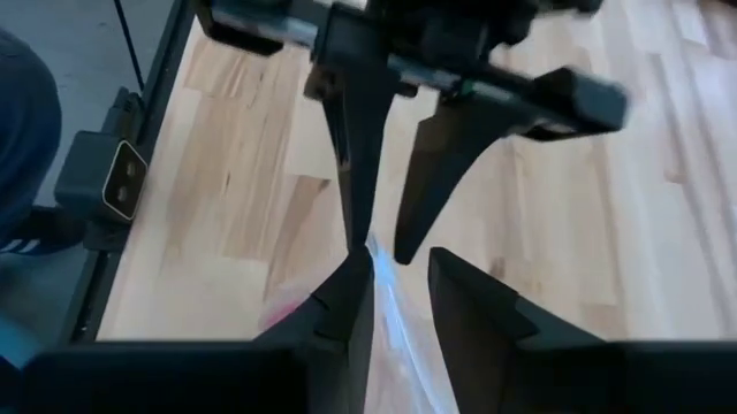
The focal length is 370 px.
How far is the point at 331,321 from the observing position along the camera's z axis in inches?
2.55

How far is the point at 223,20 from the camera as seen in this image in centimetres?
14.3

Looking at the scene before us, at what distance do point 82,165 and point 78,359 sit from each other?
232 millimetres

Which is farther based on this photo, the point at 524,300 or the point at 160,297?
the point at 160,297

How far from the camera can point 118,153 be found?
0.738 ft

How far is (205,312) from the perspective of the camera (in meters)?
0.254

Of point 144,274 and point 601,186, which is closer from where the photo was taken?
point 144,274

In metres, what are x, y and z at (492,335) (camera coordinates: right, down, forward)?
(0.022, 0.022, 0.065)

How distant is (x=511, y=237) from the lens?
1.096ft

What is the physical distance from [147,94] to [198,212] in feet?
0.355

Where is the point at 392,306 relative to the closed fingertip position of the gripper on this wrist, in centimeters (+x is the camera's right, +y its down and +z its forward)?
(0.8, 5.7, 17.8)

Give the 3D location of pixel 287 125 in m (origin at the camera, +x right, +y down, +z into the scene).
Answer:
(-0.067, -0.068, 0.315)

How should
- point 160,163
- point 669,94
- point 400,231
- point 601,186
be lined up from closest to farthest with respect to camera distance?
point 400,231
point 160,163
point 601,186
point 669,94

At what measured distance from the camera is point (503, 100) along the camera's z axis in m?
0.148

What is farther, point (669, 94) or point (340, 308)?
point (669, 94)

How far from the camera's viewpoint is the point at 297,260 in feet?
0.922

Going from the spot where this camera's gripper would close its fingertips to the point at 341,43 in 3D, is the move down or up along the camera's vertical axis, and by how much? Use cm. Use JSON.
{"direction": "up", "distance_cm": 7.7}

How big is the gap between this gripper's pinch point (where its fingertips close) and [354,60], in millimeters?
77

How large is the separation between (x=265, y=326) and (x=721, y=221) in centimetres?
48.1

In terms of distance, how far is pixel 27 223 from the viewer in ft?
2.360

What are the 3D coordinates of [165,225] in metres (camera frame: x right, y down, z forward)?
(-0.144, 0.013, 0.265)

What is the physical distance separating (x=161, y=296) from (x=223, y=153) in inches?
4.47

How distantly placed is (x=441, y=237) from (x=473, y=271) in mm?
233

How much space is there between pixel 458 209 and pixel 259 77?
0.208m

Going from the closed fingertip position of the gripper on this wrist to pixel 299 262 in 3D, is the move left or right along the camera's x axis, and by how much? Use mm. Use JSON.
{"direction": "left", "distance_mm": 61}

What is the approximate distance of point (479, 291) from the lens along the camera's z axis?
7.7 cm

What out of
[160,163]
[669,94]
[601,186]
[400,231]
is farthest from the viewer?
[669,94]
